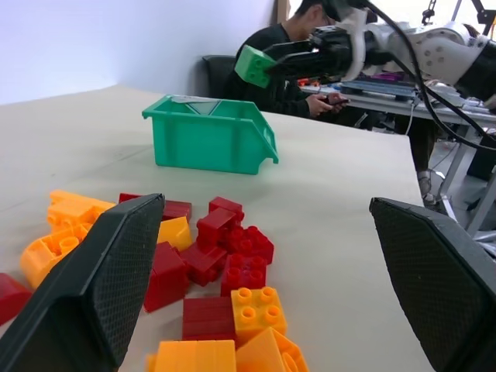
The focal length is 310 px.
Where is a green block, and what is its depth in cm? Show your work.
Location: (252, 65)
Edge pixels: (248, 82), (261, 52)
Apparent span = sqrt((261 - 248)**2 + (82 - 52)**2) = 33 px
Actual span ~ 3.5 cm
Distance = focal length * actual span / apparent span = 310 * 3.5 / 33 = 32.9 cm
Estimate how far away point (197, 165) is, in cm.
42.4
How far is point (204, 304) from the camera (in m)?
0.194
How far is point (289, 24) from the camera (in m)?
1.010
